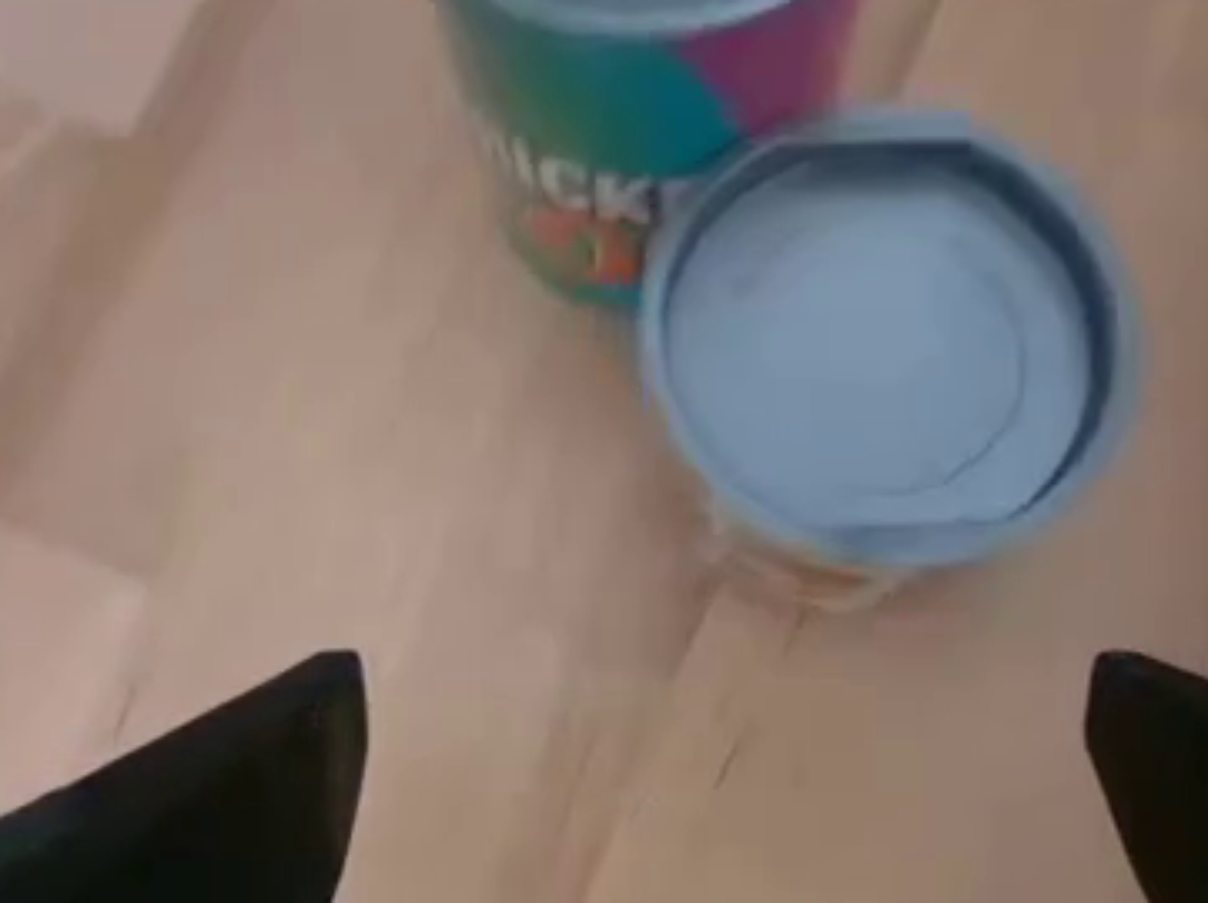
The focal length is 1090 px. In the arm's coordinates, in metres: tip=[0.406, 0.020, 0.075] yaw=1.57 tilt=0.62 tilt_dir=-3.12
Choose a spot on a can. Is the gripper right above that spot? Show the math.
Can: pixel (891, 316)
Spot straight below the gripper: (709, 733)
Gap right in the image ≈ 0.022 m
Gap up in the image ≈ 0.051 m
Image right, in the arm's axes = (cos(yaw), sin(yaw)) = (cos(1.57), sin(1.57)) = (0.001, 1.000)
Image up, in the arm's axes = (-sin(yaw), cos(yaw)) = (-1.000, 0.001)
Move = gap right × image right + gap up × image up = 0.022 × (0.001, 1.000) + 0.051 × (-1.000, 0.001) = (-0.051, 0.022) m
Goal = tip + move = (0.406, 0.020) + (-0.051, 0.022) = (0.355, 0.042) m
Length of the move = √((-0.051)² + 0.022²) = 0.056 m
Lined up (within 0.02 m)? 0.056 ≥ 0.02, so no
